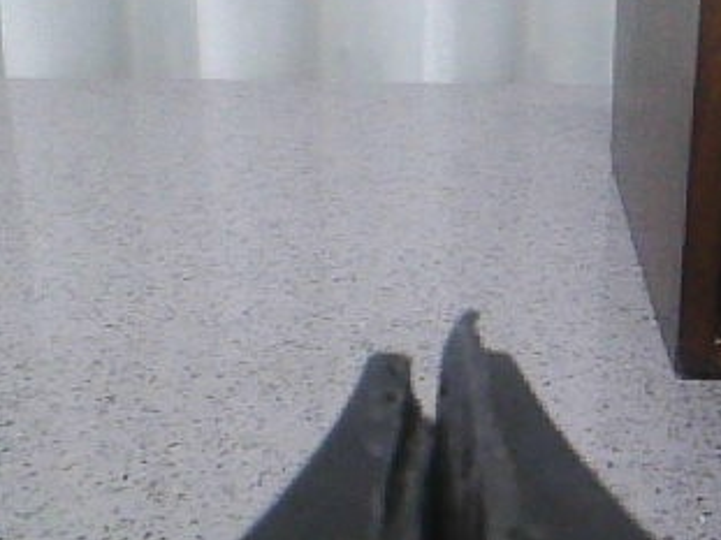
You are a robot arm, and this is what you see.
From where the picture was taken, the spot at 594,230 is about 0.50 m away.
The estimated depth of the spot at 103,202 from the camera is 0.56 m.
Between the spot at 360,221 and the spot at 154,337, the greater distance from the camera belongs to the spot at 360,221.
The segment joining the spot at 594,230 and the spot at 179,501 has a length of 0.25 m.
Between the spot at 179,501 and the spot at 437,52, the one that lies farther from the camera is the spot at 437,52.
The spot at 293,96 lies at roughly 0.76 m from the camera.
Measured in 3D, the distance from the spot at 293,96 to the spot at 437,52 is 0.11 m.
